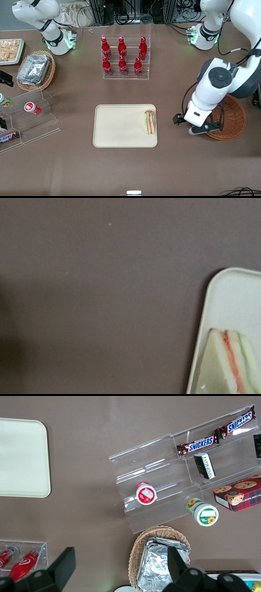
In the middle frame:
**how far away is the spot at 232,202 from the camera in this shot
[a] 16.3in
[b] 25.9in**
[a] 16.3in

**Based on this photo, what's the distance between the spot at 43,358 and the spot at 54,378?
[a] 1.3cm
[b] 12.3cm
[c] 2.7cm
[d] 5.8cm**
[c] 2.7cm

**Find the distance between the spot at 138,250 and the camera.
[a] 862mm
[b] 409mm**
[b] 409mm

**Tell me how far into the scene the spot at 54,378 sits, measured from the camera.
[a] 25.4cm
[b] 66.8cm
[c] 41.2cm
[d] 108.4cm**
[c] 41.2cm

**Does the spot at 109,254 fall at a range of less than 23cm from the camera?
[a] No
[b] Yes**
[a] No

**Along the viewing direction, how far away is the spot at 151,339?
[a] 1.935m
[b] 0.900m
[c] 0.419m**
[c] 0.419m

